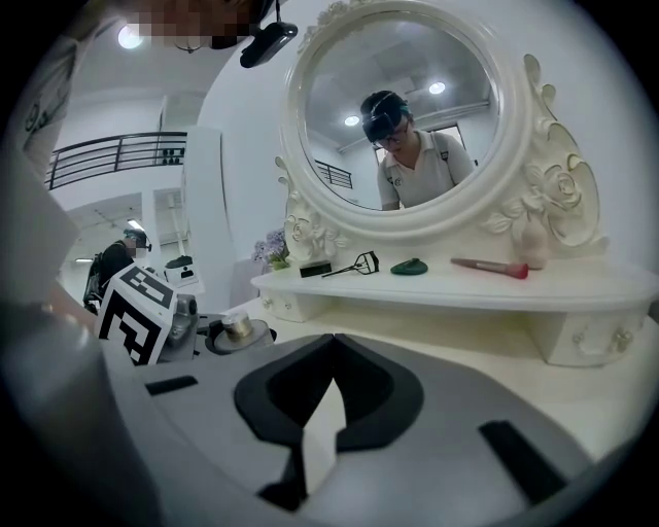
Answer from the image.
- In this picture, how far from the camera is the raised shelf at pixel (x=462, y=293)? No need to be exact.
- 12 cm
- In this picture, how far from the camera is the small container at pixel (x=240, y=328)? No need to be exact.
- 14 cm
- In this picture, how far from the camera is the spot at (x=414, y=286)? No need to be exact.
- 17 cm
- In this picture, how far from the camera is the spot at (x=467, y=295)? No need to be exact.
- 12 cm
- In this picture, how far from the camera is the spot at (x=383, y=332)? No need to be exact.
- 23 cm
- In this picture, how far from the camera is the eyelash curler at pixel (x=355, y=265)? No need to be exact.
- 26 cm
